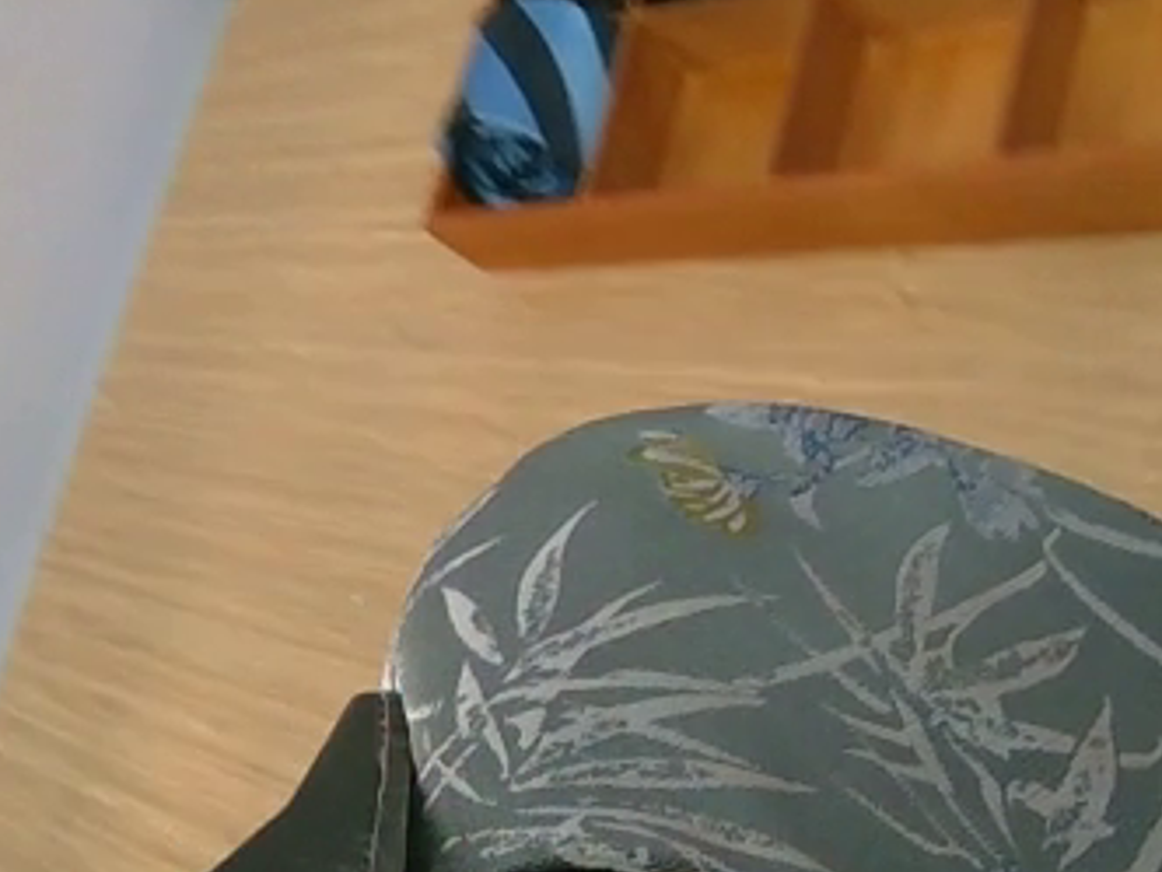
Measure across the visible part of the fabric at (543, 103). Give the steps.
Real span ≈ 5.8 cm
Edge pixels: (463, 77), (599, 122)
Span in the image = √((599 - 463)² + (122 - 77)²) = 143 px
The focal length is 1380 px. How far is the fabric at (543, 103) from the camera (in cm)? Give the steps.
Depth = focal length · real span / span in the image = 1380 · 5.8 / 143 = 56.0 cm
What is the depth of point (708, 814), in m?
0.106
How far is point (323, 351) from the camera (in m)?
0.700
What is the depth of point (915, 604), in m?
0.127
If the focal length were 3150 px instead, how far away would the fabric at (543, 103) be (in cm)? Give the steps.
Depth = focal length · real span / span in the image = 3150 · 5.8 / 143 = 127.8 cm
